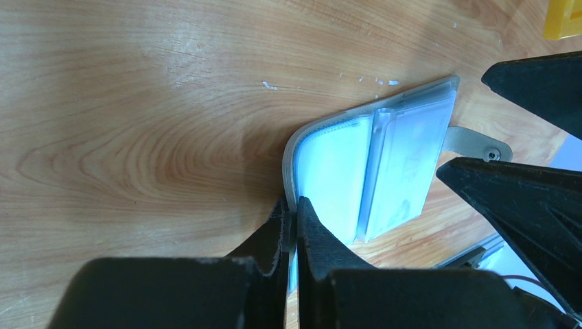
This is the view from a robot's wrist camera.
Input: quick q: the spot at pixel (353, 197) farther from cam than the spot at pixel (109, 218)?
Output: Yes
Input: How much distance separates the camera from the spot at pixel (107, 201)?
Output: 99 mm
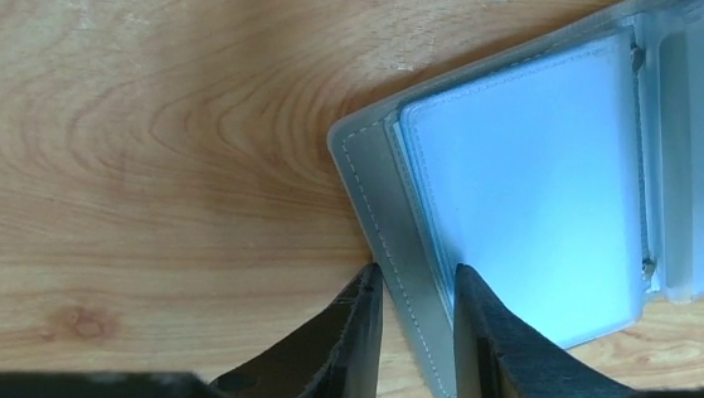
Input: quick q: the spot at pixel (369, 294) farther from cam than the spot at pixel (467, 178)?
Output: No
Input: How much distance separates the camera from the spot at pixel (8, 33)?
Output: 112 mm
